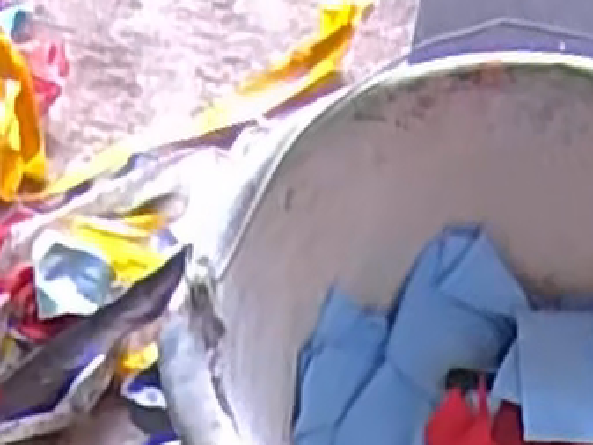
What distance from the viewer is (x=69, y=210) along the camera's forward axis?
0.761 meters

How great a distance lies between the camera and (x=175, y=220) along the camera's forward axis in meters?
0.772

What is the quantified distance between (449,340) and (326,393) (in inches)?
2.52

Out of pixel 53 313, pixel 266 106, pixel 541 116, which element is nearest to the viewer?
pixel 541 116

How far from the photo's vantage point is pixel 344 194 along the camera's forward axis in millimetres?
559

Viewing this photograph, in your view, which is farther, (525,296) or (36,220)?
(36,220)

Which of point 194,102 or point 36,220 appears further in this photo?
point 194,102

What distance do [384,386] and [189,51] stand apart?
1.225 ft

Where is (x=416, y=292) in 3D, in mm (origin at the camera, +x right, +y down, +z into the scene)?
(51, 30, 587)

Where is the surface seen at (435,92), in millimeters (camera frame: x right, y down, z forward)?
(56, -52, 554)

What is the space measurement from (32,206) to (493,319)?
30.4 cm

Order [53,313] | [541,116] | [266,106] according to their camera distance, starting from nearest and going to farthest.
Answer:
[541,116]
[53,313]
[266,106]

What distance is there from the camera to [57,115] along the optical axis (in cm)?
87.8

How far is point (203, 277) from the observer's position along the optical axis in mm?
464

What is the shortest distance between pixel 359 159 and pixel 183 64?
1.142ft

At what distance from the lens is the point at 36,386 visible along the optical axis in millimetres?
695

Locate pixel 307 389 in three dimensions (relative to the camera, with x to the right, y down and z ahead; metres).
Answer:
(0.004, 0.066, 0.549)

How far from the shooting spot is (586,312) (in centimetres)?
58.5

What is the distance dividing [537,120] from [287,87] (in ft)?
1.047

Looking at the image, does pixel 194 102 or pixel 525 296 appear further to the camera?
pixel 194 102

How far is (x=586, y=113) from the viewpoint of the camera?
1.800 feet

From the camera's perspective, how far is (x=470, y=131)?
1.842 ft

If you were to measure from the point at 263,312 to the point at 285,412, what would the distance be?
0.129ft
